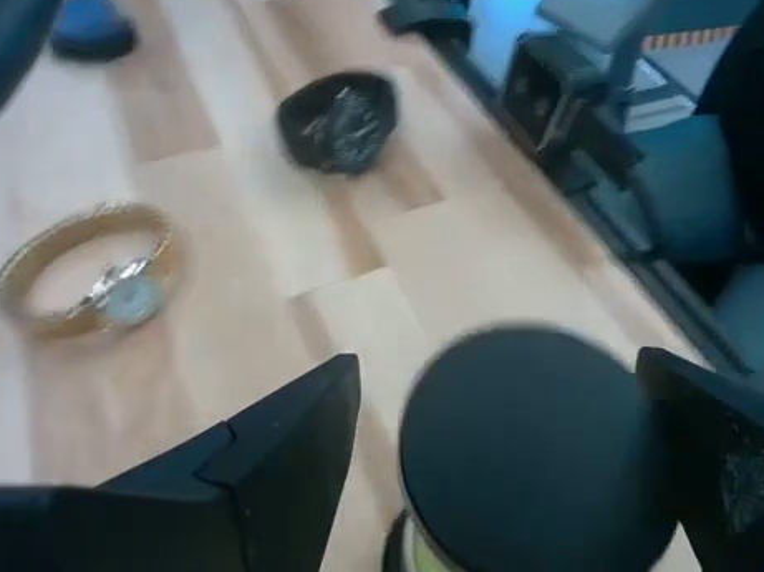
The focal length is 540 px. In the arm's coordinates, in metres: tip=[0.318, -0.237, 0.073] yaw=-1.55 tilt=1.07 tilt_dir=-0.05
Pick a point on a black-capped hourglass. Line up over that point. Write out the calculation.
Black-capped hourglass: at (526, 458)
Spot straight below the gripper: (503, 372)
Gap right in the image ≈ -0.001 m
Gap up in the image ≈ -0.025 m
Image right, in the arm's axes = (cos(yaw), sin(yaw)) = (cos(-1.55), sin(-1.55)) = (0.021, -1.000)
Image up, in the arm's axes = (-sin(yaw), cos(yaw)) = (1.000, 0.021)
Move = gap right × image right + gap up × image up = -0.001 × (0.021, -1.000) + (-0.025) × (1.000, 0.021) = (-0.025, 0.000) m
Goal = tip + move = (0.318, -0.237) + (-0.025, 0.000) = (0.293, -0.237) m
Length of the move = √((-0.025)² + 0.000²) = 0.025 m
Lined up before the move (within 0.02 m)? 0.025 ≥ 0.02, so no
